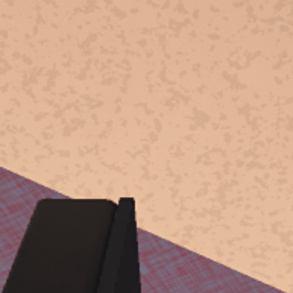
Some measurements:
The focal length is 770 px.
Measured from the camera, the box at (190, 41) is 224 millimeters away.
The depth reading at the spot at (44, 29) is 227 millimeters.
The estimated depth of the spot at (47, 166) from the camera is 254 millimeters.
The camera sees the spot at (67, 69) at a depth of 233 millimeters.
